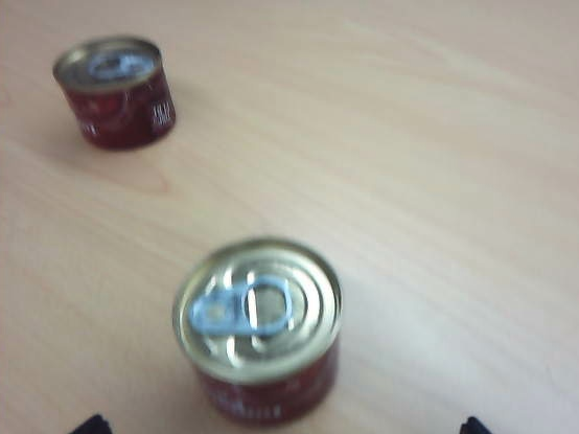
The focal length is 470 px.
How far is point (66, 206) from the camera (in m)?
0.23
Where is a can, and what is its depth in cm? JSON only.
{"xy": [111, 77], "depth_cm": 24.3}
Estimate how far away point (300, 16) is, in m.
0.38
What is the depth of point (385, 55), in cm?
34.1
